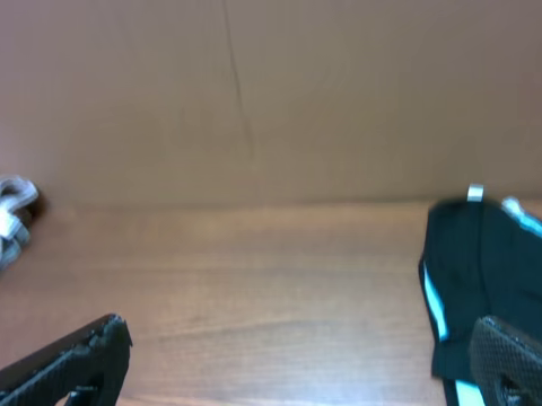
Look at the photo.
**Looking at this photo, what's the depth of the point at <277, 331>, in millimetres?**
569mm.

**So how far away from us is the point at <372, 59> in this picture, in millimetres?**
503mm.

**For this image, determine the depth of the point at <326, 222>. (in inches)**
27.7in.

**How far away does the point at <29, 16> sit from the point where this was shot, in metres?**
0.506m.

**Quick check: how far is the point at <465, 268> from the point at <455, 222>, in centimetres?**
10.3cm.

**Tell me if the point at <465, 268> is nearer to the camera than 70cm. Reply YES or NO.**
YES.

